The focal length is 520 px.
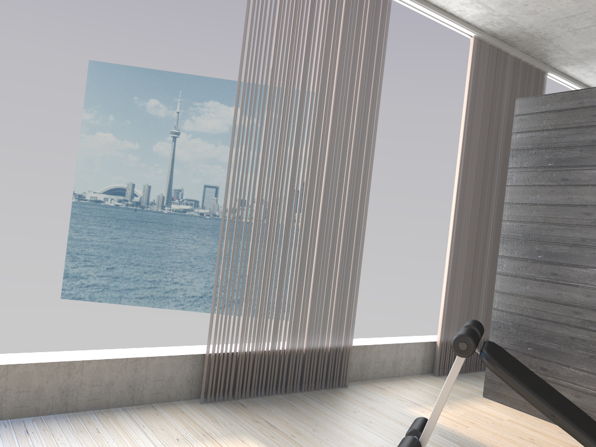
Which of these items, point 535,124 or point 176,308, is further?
point 176,308

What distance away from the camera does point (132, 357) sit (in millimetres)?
2750

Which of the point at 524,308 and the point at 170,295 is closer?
the point at 524,308

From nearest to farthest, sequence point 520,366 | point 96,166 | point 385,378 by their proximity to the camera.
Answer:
point 520,366, point 385,378, point 96,166

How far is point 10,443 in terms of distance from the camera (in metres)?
2.18

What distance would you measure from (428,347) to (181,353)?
209 cm

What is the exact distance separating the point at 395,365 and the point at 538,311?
1.11m

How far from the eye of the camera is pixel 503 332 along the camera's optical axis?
359 cm

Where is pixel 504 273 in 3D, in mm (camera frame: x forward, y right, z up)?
(3636, 1454, -355)

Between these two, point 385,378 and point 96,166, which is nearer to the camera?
point 385,378

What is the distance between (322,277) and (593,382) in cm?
174

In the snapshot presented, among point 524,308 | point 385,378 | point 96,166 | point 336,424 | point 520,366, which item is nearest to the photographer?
point 520,366

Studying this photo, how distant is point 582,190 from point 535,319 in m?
0.89

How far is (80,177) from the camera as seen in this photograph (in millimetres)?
31575

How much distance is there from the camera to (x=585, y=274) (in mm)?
3190

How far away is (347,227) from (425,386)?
1.34m

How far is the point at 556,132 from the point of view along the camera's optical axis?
343 centimetres

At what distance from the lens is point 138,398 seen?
9.08 ft

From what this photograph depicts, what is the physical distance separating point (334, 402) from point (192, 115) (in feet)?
101

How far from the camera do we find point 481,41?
4.16 meters

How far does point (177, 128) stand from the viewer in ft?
105

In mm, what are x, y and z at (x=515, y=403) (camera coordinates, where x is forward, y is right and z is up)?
(3477, 1464, -1213)

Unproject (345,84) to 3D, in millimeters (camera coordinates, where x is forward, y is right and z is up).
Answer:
(3404, 313, 916)
